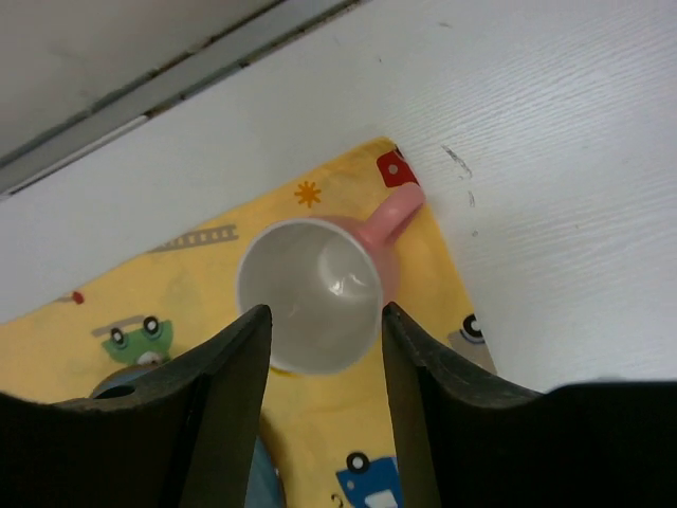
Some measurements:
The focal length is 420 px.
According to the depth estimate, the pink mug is 29.9 cm from the camera.
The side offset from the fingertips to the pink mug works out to 0.5 cm left.
